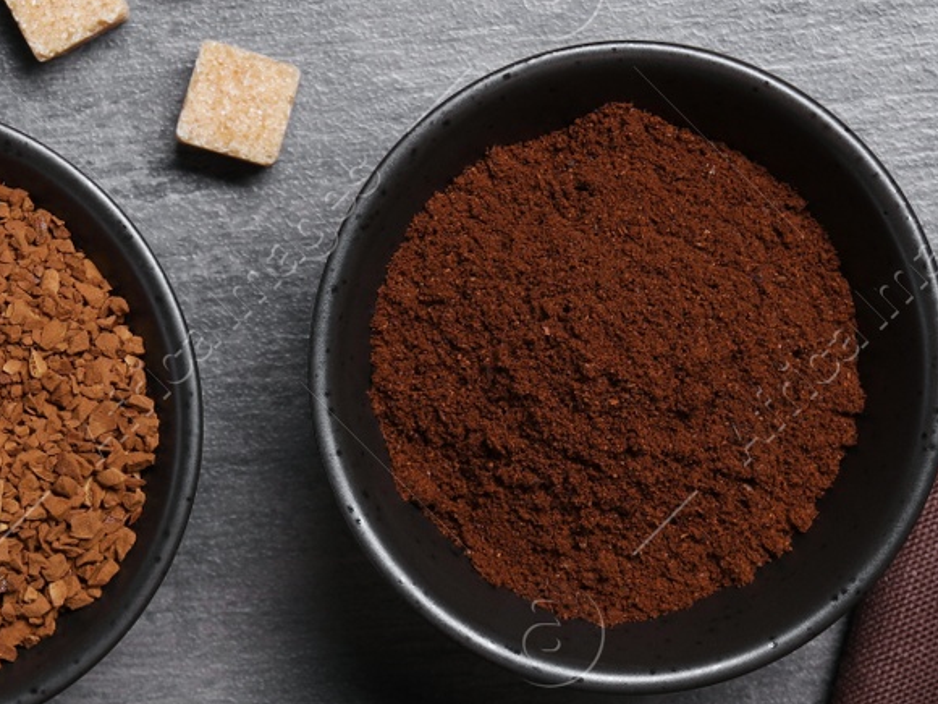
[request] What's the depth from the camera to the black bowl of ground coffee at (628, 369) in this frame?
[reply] 32.2 centimeters
